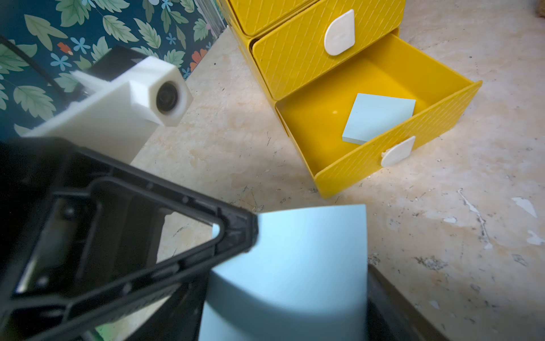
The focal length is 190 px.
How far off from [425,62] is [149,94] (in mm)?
283

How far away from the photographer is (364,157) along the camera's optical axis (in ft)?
0.65

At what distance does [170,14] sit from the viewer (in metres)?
0.54

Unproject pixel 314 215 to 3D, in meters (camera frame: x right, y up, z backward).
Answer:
(0.013, -0.018, -0.074)

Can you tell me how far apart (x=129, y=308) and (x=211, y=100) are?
42.8 cm

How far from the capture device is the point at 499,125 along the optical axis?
0.718ft

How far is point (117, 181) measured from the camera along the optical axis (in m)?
0.07

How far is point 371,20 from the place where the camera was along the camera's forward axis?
214 mm

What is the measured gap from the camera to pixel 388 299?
7.0 centimetres

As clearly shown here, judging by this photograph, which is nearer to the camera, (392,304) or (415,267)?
(392,304)

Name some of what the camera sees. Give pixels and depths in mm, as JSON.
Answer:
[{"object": "open drawer", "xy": [412, 127], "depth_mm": 194}]

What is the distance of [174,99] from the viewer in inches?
4.68

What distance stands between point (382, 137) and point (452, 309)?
0.488 feet

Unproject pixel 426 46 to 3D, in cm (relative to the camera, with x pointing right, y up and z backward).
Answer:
(23.8, 18.3, -31.2)

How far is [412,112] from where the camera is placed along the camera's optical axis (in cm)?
24.5

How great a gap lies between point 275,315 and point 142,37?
666 millimetres

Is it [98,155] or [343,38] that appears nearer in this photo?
[98,155]

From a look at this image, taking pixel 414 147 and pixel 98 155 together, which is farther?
pixel 414 147
